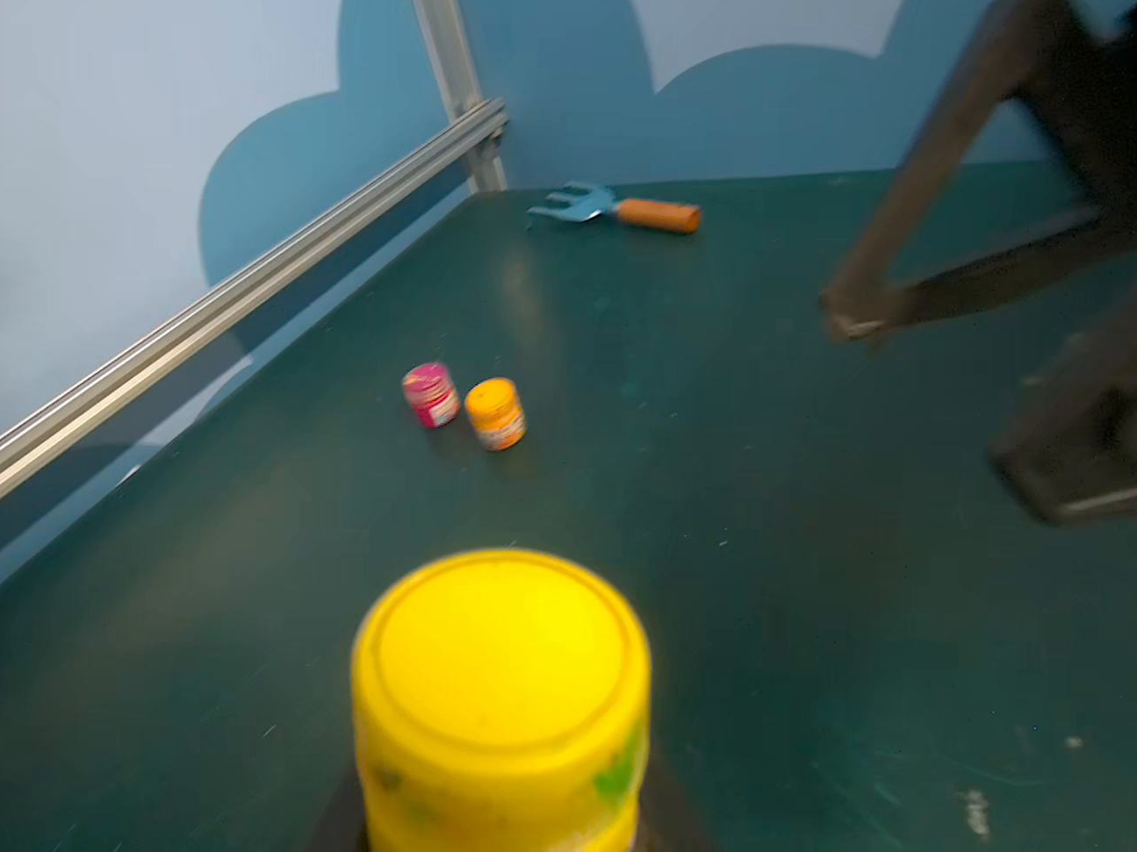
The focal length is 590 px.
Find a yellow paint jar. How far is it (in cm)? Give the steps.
Pixel: (500, 652)
Endpoints: (353, 700), (648, 700)
Span in pixels = 648 - 353 = 295 px
True span: about 3.2 cm
Depth = focal length * true span / span in pixels = 590 * 3.2 / 295 = 6.4 cm
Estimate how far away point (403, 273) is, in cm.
63.9
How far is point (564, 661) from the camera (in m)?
0.065
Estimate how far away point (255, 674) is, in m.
0.306
